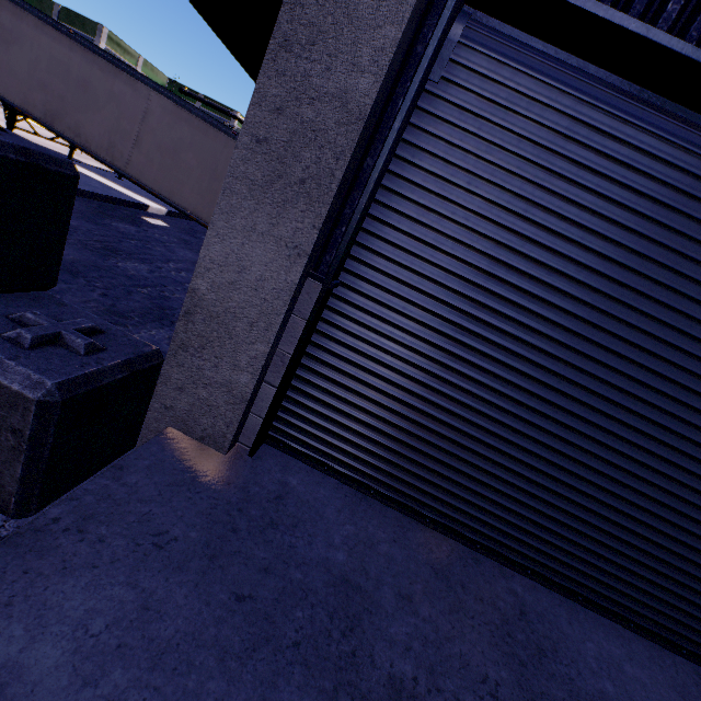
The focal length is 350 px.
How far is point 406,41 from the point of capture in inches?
81.2

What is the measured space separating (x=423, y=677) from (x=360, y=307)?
88.5 inches

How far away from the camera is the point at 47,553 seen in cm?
162

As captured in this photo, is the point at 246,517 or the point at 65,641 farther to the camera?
the point at 246,517

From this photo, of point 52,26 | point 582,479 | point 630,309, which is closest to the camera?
point 630,309

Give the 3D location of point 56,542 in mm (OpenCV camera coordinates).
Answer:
(-1409, 921, 1680)

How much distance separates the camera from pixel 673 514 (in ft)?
8.84

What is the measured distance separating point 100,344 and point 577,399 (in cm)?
344

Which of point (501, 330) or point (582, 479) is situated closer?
point (501, 330)

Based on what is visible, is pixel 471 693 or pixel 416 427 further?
pixel 416 427

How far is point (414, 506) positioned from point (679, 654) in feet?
8.33

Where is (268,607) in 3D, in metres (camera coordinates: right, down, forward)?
(-0.43, 1.35, 1.84)

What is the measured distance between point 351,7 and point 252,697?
341 cm

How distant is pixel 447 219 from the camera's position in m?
2.45

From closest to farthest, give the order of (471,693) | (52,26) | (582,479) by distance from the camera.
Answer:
(471,693)
(582,479)
(52,26)

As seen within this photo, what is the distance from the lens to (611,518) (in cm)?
277

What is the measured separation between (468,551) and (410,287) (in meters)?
2.27

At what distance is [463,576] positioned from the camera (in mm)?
2678

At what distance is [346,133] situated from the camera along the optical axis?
2.07m

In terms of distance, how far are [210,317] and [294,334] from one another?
592 mm

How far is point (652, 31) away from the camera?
185 centimetres

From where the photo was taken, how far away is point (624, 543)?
9.21ft

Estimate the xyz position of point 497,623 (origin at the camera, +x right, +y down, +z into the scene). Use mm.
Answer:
(1015, 1884, 2416)
